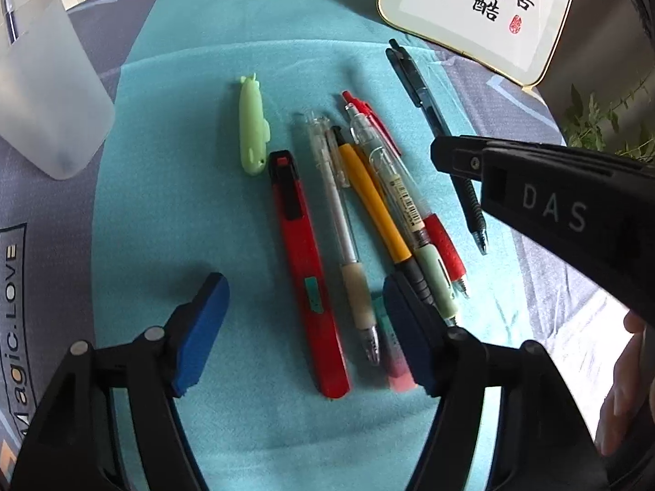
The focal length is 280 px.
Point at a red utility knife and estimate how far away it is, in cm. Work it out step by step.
Position in the image: (308, 273)
Endpoints: (292, 278), (322, 271)
Apparent size = sqrt((322 - 292)^2 + (278 - 271)^2) = 31 px
True size: about 1.4 cm
Depth = focal length * true size / apparent size = 280 * 1.4 / 31 = 12.6 cm
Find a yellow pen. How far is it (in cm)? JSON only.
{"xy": [372, 205], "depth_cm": 14.0}
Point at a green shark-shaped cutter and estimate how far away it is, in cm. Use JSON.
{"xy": [250, 131], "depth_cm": 13.9}
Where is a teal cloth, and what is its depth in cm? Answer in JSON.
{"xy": [226, 58], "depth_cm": 17.1}
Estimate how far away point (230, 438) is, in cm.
9.4
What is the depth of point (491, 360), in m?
0.06
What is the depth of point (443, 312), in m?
0.12
